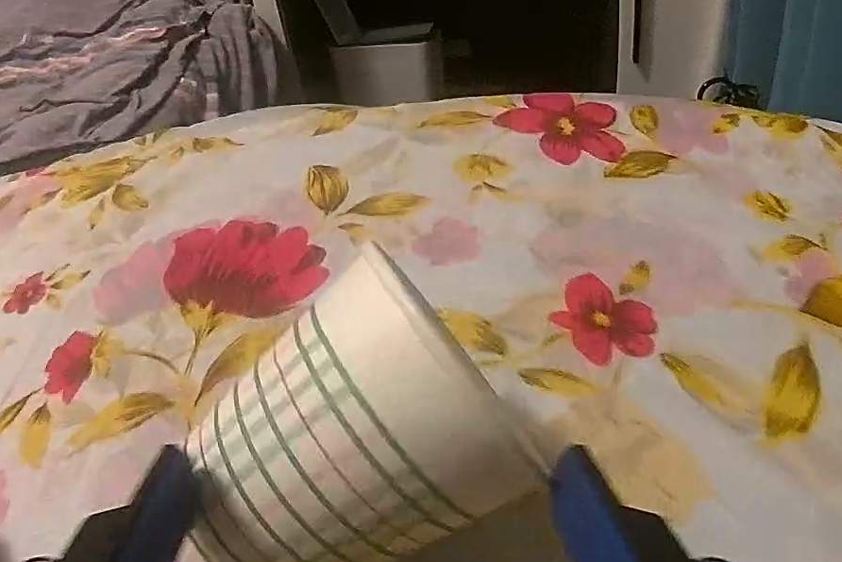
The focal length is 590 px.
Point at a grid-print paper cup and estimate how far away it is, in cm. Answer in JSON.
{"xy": [363, 440], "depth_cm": 10.6}
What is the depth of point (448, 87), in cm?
131.2
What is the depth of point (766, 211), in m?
0.228
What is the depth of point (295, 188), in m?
0.293
